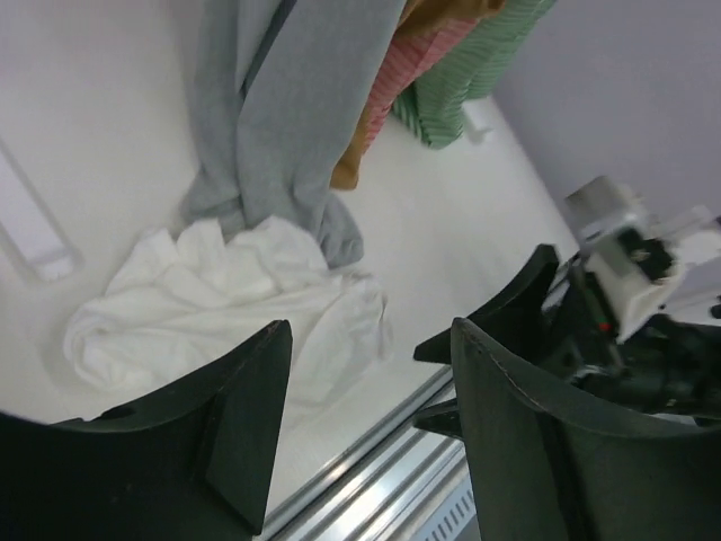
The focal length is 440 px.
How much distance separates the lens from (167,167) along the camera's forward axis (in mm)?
453

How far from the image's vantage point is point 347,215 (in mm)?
536

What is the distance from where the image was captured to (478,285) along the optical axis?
63.8 cm

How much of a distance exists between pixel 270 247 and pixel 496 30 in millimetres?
331

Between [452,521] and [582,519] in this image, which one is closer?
[582,519]

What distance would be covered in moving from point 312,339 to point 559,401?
1.334 feet

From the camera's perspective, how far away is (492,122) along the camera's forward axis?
79.4cm

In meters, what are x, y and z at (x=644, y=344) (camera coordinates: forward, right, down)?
(0.248, 0.159, 0.042)

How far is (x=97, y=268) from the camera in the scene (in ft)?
1.281

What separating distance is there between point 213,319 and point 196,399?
13.41 inches

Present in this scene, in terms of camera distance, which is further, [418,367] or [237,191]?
[418,367]

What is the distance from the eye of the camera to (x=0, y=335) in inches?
13.43

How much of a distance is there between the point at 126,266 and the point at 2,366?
11.6 cm

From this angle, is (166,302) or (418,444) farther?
(418,444)

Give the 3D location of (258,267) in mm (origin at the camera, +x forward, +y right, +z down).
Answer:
(445, -109, -4)

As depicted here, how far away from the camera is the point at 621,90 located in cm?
69.2

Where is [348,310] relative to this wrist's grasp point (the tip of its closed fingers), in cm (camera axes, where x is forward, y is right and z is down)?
(34.8, -2.1, 2.5)

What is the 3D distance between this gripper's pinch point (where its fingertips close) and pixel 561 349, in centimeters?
13.3

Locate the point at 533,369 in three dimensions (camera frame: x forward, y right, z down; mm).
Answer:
(100, 38, 22)

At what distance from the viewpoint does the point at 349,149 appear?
524 millimetres

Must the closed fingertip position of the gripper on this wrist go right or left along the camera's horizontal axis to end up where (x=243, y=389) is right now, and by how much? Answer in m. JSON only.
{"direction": "left", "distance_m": 0.028}

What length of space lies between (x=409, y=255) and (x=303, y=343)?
199 millimetres

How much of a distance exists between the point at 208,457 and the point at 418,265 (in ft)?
1.722

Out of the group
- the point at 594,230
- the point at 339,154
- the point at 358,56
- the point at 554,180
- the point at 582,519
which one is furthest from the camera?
the point at 554,180

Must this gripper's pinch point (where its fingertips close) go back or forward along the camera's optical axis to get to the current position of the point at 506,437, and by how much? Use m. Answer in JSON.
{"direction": "back", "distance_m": 0.062}

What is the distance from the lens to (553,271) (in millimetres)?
272

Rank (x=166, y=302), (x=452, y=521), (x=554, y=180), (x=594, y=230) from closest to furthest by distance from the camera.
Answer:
(x=594, y=230)
(x=166, y=302)
(x=452, y=521)
(x=554, y=180)
